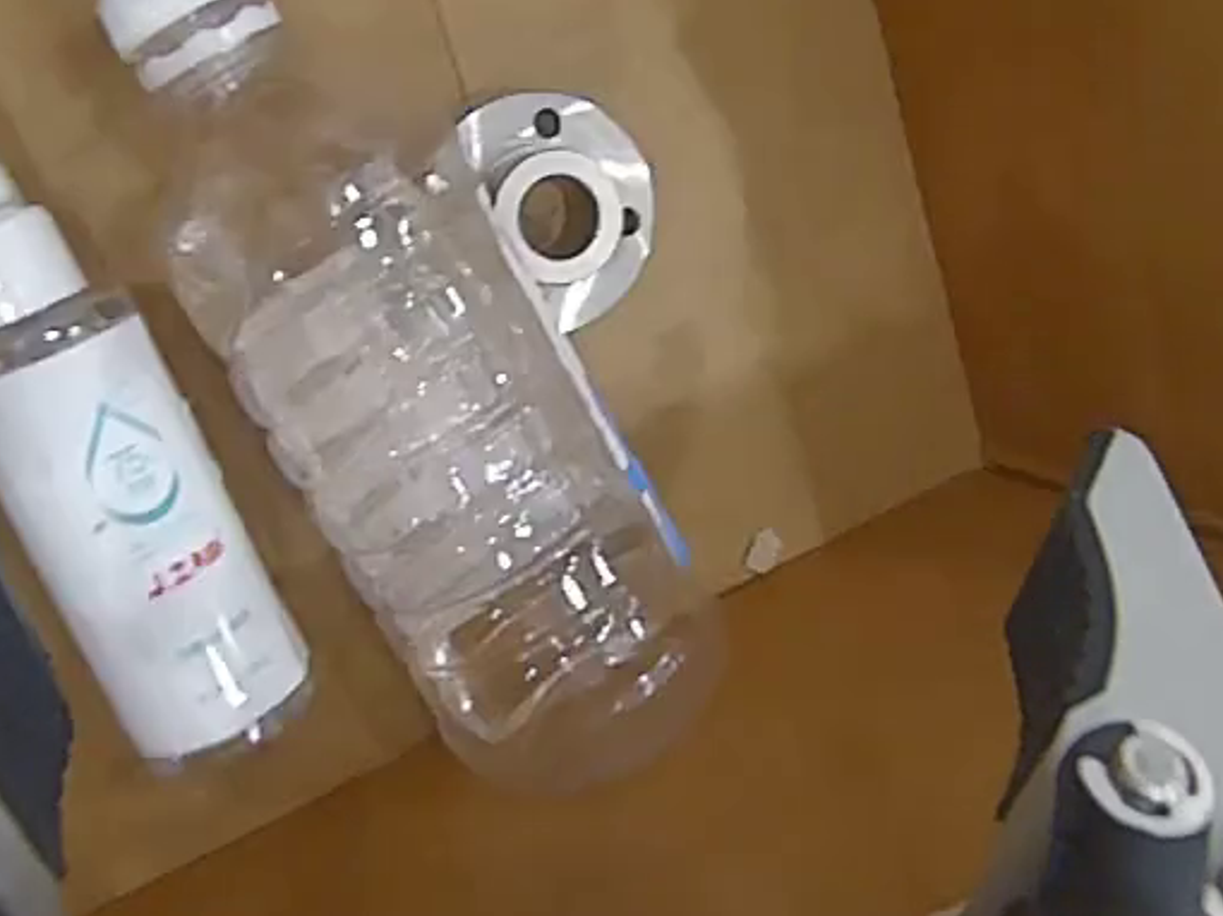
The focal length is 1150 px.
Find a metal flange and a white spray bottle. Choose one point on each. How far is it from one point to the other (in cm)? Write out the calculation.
Metal flange: at (559, 214), depth ≈ 25.4 cm
White spray bottle: at (97, 447), depth ≈ 20.6 cm
Offset in the image plane ≈ 9.9 cm
Depth offset = 25.4 - 20.6 = 4.8 cm
Distance = sqrt(offset in the image plane^2 + depth offset^2) = sqrt(9.9^2 + 4.8^2) = 11.0 cm
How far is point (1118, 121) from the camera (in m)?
0.231
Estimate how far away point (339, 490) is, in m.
0.221
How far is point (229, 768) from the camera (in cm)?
26.4
